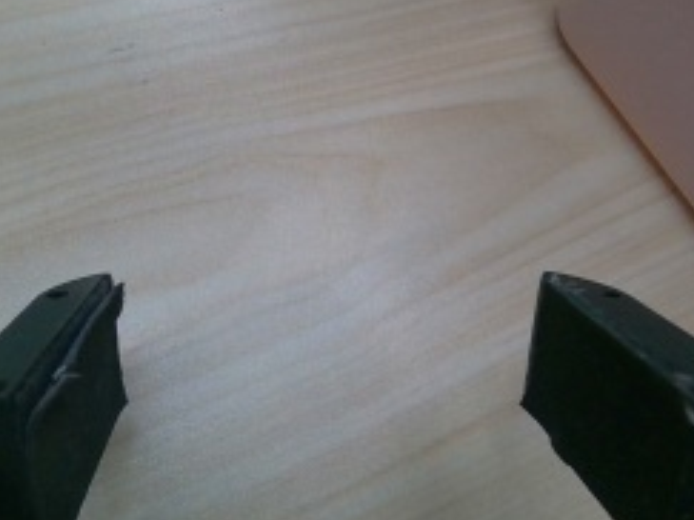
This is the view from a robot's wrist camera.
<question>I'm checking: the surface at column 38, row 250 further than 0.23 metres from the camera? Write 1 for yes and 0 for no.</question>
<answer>0</answer>
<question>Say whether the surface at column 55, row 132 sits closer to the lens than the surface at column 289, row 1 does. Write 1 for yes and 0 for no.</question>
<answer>1</answer>
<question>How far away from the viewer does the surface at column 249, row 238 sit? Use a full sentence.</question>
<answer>The surface at column 249, row 238 has a depth from the camera of 0.133 metres.</answer>
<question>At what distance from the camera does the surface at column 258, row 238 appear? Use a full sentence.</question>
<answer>Measured from the camera, the surface at column 258, row 238 is 0.134 metres away.</answer>
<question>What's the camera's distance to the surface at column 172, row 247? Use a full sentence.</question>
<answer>From where the picture was taken, the surface at column 172, row 247 is about 0.128 metres away.</answer>
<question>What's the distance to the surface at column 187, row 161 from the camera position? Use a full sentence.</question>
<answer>Measured from the camera, the surface at column 187, row 161 is 0.137 metres away.</answer>
